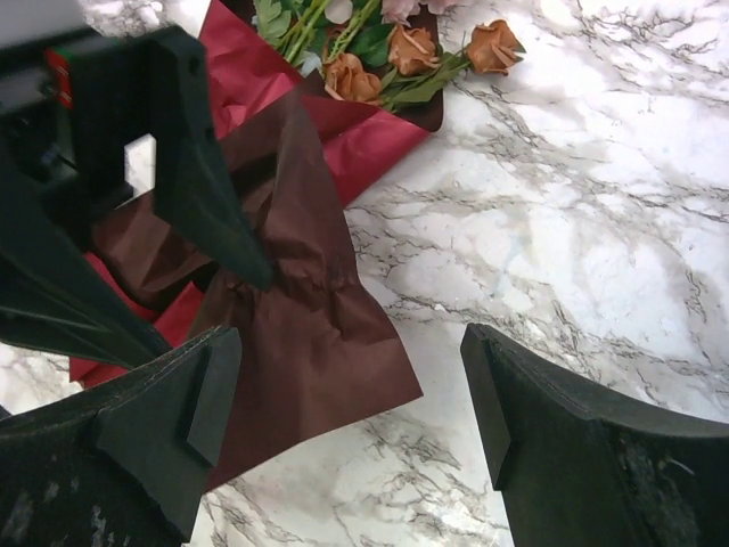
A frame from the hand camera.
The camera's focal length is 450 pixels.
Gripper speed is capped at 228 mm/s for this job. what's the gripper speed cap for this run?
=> 228 mm/s
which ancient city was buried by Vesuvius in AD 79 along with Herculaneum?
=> Pompeii
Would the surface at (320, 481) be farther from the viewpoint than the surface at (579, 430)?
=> yep
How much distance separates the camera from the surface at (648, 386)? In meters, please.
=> 0.342 m
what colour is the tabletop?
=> It's white with grey marbling.
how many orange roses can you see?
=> There are three orange roses.
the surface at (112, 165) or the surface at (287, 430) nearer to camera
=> the surface at (112, 165)
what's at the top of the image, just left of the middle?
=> It's a bunch of flowers in wrapping.
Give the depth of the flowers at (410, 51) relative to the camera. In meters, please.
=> 0.375 m
